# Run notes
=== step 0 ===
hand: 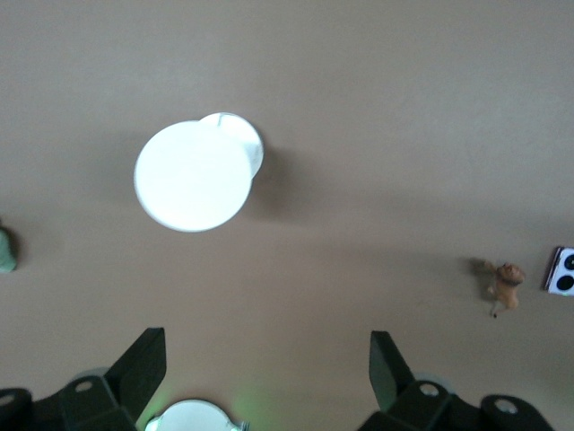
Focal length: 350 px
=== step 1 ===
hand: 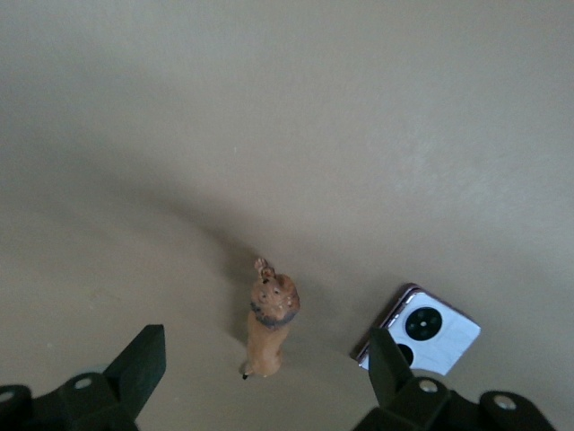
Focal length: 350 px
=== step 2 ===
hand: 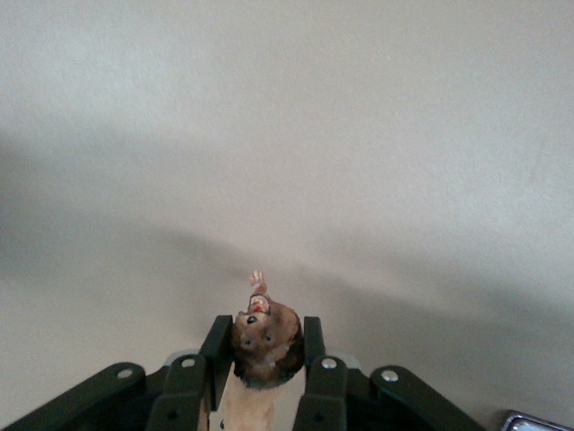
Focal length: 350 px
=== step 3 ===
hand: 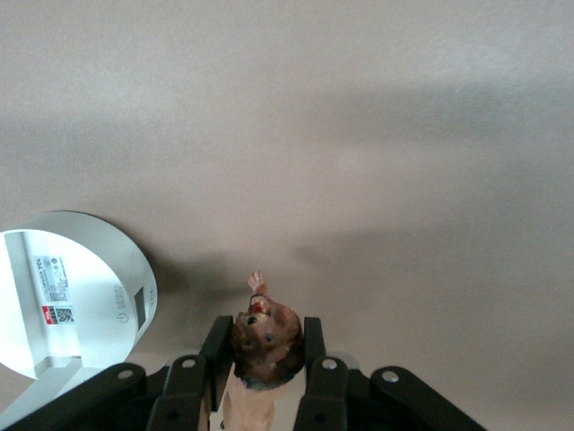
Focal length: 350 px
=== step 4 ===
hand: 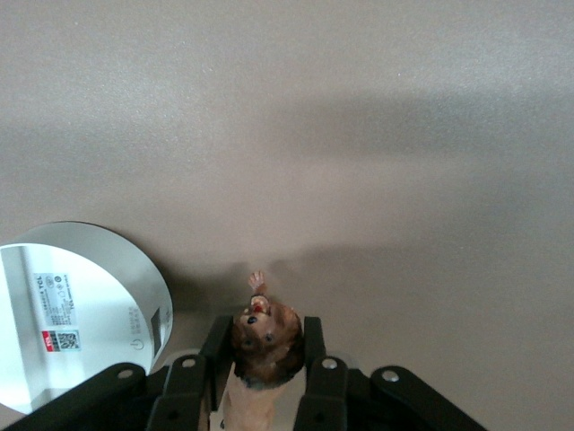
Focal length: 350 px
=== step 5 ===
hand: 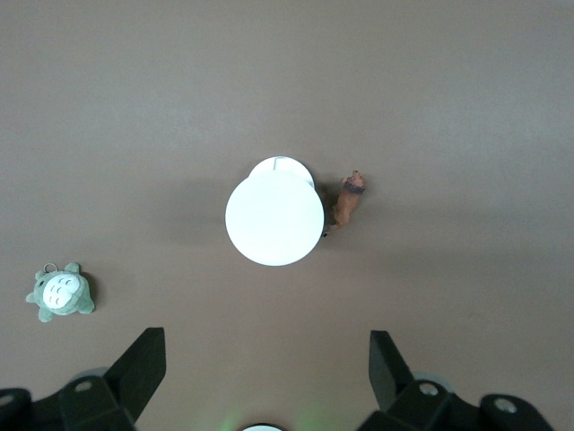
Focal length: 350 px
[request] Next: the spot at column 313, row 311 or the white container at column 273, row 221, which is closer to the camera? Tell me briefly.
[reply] The white container at column 273, row 221, I think.
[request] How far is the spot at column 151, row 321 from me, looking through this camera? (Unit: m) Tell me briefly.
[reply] Around 0.667 meters.
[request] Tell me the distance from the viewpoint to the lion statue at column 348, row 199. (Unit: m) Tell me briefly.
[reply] 0.567 meters from the camera.
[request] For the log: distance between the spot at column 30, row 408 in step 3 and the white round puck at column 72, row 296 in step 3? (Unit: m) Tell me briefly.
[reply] Roughly 0.065 meters.
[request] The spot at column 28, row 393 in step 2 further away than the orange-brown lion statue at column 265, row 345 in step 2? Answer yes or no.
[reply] yes
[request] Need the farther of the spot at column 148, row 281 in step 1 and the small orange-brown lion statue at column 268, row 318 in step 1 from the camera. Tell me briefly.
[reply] The spot at column 148, row 281 in step 1.
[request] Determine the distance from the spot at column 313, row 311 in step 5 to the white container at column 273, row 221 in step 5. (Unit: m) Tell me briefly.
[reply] Just about 0.309 meters.
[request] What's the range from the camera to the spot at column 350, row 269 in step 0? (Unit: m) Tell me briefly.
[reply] Estimated at 0.612 meters.
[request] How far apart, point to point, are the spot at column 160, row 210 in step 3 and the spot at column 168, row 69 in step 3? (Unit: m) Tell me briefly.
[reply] roughly 0.090 meters
